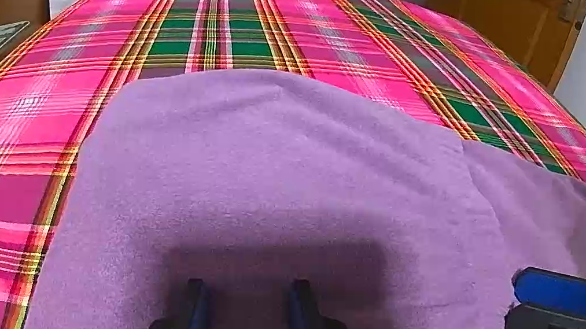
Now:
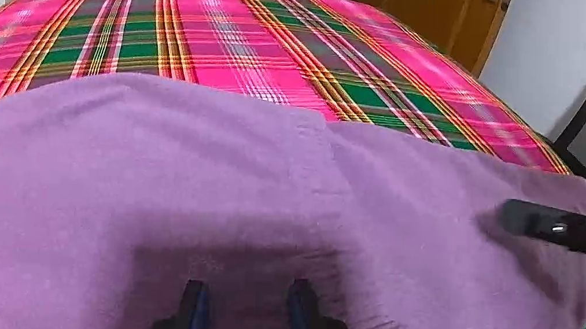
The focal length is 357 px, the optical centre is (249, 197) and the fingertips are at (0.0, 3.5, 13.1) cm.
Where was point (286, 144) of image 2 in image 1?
[434, 162]
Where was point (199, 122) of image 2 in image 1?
[358, 132]
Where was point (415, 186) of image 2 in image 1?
[527, 206]
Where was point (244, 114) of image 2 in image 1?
[395, 128]
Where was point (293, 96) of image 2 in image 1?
[410, 109]
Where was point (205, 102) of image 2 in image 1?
[360, 111]
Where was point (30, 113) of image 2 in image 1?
[175, 103]
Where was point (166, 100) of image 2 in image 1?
[321, 105]
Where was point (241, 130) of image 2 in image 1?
[397, 144]
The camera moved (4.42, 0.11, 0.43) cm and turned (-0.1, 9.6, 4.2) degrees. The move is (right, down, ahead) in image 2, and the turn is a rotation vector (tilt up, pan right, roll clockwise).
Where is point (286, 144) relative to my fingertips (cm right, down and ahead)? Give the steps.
Match in image 1: (434, 162)
Lens distortion: too large to triangulate
Depth ≈ 18.1 cm
Right of the camera = (x − centre x) × depth ÷ focal length = (286 − 249) × 18.1 ÷ 357 = 1.9 cm
Down from the camera = (y − centre y) × depth ÷ focal length = (144 − 197) × 18.1 ÷ 357 = -2.7 cm
Offset = (right, down, depth) − fingertips = (1.9, -2.7, 18.1) − (0.0, 3.5, 13.1) = (1.9, -6.2, 5.0) cm
Would the fingertips close on that exact spot? no
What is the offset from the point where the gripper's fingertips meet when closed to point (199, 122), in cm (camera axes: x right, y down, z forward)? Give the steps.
Match in image 1: (358, 132)
Lens distortion: small
With the camera's turn undone = (358, 132) rotated by (0.1, -9.6, -4.2) degrees = (290, 128)
Disparity in x = 290 − 199 = 91 px
Pixels from centre = 290 − 249 = 41 px
Depth = (focal length × move right − pixels from centre × move ahead) ÷ disparity = (357 × 4.42 − 41 × 0.43) ÷ 91 = (1577.94 − 17.63) ÷ 91 = 1560.31 ÷ 91 = 17.1 cm
Right of the camera ≈ -2.5 cm
Down from the camera ≈ -3.7 cm
Offset = (right, down, depth) − fingertips = (-2.5, -3.7, 17.1) − (0.0, 3.5, 13.1) = (-2.5, -7.2, 4.0) cm
Would the fingertips close on that exact spot? no
